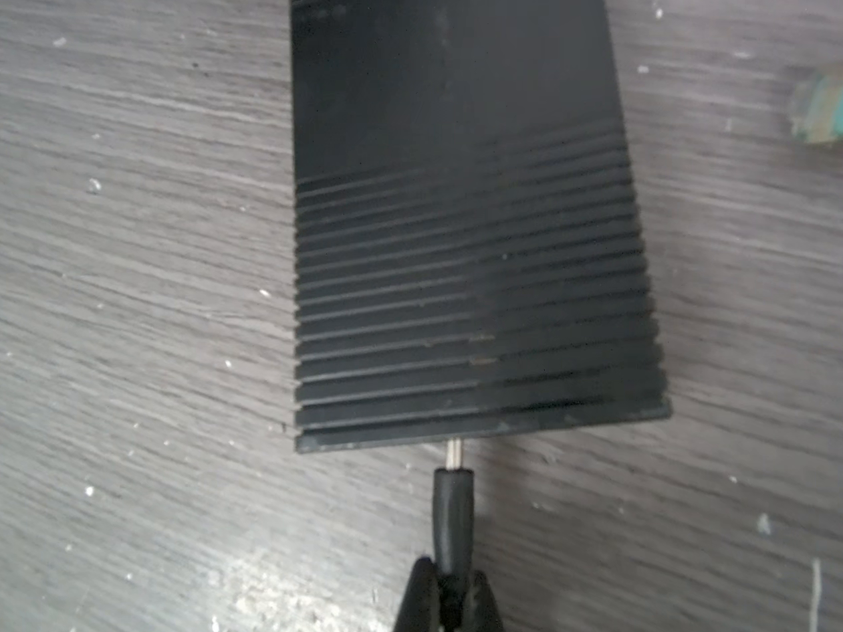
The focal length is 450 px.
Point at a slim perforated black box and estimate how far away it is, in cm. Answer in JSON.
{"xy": [475, 310], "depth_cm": 8.4}
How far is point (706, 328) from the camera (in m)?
0.097
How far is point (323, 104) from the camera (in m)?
0.100
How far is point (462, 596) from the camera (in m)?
0.086
